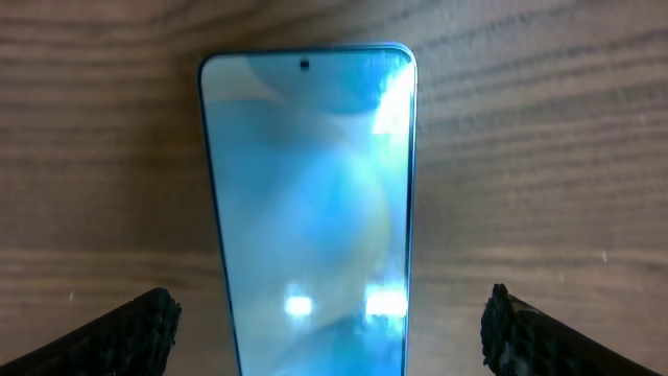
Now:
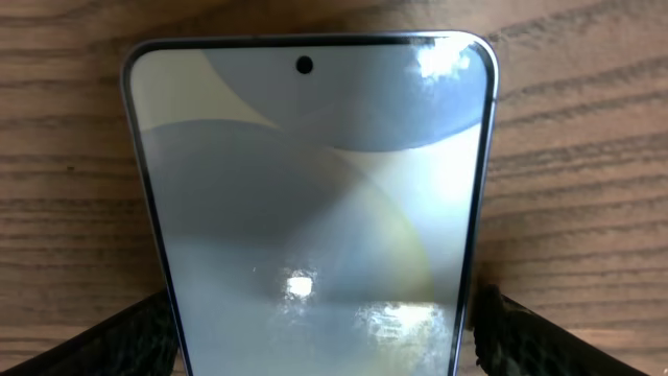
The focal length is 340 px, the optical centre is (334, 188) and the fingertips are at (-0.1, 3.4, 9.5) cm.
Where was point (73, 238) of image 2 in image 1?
[152, 185]
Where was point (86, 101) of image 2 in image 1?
[169, 91]
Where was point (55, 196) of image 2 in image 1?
[143, 156]
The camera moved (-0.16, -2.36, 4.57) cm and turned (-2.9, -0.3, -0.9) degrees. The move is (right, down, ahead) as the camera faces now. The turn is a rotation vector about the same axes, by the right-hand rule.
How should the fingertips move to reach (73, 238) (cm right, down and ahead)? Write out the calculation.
In image 1: (152, 185)
Lens distortion: small
Corrected for the turn = (152, 185) rotated by (2.9, 0.3, 0.9) degrees = (154, 165)
Disparity in x = 154 - 73 = 81 px
Pixels from centre = 154 - 334 = -180 px
Depth = (focal length × move right - pixels from centre × move ahead) / disparity = (340 × (-0.16) - (-180) × 4.57) / 81 = (-54.4 - (-822.6)) / 81 = 768.2 / 81 = 9.5 cm
Right of the camera = (x - centre x) × depth / focal length = (73 - 334) × 9.5 / 340 = -7.3 cm
Down from the camera = (y - centre y) × depth / focal length = (238 - 188) × 9.5 / 340 = 1.4 cm
Offset = (right, down, depth) - fingertips = (-7.3, 1.4, 9.5) - (-0.1, 3.4, 9.5) = (-7.2, -2.0, 0.0) cm
Is that point where the fingertips would close? no
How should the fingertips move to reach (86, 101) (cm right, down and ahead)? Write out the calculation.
In image 1: (169, 91)
Lens distortion: small
Corrected for the turn = (169, 91) rotated by (2.9, 0.3, 0.9) degrees = (170, 70)
Disparity in x = 170 - 86 = 84 px
Pixels from centre = 170 - 334 = -164 px
Depth = (focal length × move right - pixels from centre × move ahead) / disparity = (340 × (-0.16) - (-164) × 4.57) / 84 = (-54.4 - (-749.48)) / 84 = 695.08 / 84 = 8.3 cm
Right of the camera = (x - centre x) × depth / focal length = (86 - 334) × 8.3 / 340 = -6.1 cm
Down from the camera = (y - centre y) × depth / focal length = (101 - 188) × 8.3 / 340 = -2.1 cm
Offset = (right, down, depth) - fingertips = (-6.1, -2.1, 8.3) - (-0.1, 3.4, 9.5) = (-6.0, -5.5, -1.2) cm
Is that point where the fingertips would close? no
